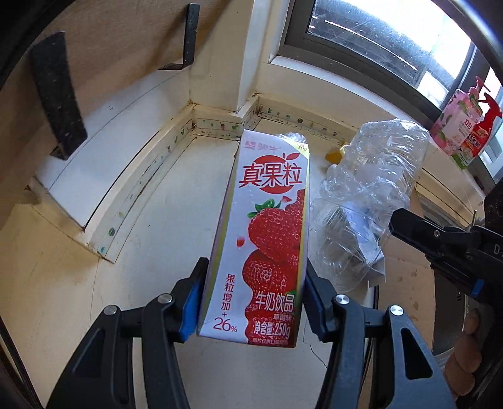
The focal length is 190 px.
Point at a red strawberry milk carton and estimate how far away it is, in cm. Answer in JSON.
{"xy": [252, 300], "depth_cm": 8.5}
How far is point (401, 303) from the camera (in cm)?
18.8
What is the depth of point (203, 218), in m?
0.229
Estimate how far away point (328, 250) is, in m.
0.219
